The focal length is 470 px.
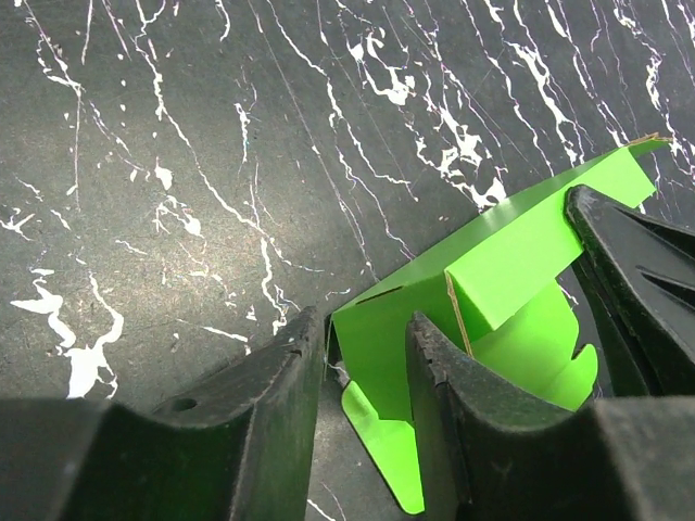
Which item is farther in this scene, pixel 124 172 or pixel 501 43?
pixel 501 43

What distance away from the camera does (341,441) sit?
19.7 centimetres

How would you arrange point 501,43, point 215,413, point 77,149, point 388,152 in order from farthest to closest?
point 501,43 → point 388,152 → point 77,149 → point 215,413

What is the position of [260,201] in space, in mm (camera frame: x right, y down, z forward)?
(-37, -25, 204)

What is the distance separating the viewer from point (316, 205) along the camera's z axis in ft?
0.71

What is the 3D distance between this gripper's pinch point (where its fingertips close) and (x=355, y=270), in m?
0.07

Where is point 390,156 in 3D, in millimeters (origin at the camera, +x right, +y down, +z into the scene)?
(22, -54, 243)

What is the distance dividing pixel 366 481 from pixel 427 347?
118mm

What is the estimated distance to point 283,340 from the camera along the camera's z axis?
11.5cm

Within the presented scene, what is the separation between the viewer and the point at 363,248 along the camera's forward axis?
0.733 ft

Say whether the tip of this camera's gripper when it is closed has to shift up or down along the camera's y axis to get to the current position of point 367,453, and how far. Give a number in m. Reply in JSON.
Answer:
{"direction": "down", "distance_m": 0.064}

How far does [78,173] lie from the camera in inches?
6.84

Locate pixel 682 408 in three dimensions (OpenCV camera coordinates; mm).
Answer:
(24, 11, 32)

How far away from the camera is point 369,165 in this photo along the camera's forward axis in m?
0.24

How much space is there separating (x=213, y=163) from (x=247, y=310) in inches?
2.48

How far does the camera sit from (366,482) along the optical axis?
0.20 meters

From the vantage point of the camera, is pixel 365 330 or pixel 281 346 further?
pixel 365 330

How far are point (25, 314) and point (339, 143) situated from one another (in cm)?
14.5

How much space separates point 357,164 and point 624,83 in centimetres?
28.6

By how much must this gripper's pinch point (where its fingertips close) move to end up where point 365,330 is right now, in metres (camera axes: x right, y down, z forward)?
(0.002, 0.008, 0.033)

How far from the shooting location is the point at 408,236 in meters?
0.24

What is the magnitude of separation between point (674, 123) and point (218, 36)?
0.40m

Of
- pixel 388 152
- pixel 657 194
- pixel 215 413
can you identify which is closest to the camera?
pixel 215 413

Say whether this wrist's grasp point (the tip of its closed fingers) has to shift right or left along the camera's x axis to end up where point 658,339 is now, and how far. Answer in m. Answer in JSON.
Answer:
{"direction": "right", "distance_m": 0.100}

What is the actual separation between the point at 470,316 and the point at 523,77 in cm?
23.9

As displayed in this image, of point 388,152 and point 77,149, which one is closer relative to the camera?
point 77,149

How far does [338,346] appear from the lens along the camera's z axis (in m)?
0.21
